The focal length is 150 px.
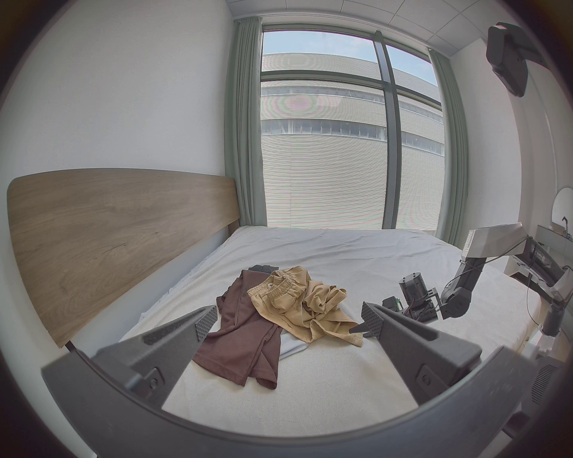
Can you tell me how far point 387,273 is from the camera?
667 millimetres

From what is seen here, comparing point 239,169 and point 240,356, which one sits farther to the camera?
point 239,169

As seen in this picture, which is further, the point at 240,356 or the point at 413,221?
the point at 413,221

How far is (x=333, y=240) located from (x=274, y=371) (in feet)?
3.259

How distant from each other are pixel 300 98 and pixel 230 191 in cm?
119.9

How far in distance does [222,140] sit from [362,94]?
1.557 metres

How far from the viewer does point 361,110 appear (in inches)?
51.41

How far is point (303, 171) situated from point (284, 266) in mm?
1076

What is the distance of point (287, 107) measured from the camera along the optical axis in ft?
4.352

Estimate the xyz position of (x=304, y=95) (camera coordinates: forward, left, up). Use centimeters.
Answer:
(128.6, -18.8, 138.0)

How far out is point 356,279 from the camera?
64.2 cm

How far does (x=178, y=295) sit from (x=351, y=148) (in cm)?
179.7

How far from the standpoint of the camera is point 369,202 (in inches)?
61.47

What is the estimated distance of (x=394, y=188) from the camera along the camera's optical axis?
1.416 m

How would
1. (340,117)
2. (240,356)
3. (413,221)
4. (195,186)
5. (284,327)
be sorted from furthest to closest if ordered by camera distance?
(413,221) → (340,117) → (195,186) → (284,327) → (240,356)

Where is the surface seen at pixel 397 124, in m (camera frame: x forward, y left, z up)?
(1.216, -1.171, 1.099)

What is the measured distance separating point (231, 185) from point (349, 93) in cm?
157.9

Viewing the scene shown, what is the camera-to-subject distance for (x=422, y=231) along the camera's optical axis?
53.03 inches

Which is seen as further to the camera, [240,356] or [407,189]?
[407,189]

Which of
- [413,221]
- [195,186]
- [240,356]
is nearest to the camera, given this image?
[240,356]

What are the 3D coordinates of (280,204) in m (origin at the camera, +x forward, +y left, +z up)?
(1.563, 0.060, 0.248)

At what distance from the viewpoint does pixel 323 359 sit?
0.304 metres

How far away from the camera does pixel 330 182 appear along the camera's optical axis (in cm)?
151.0
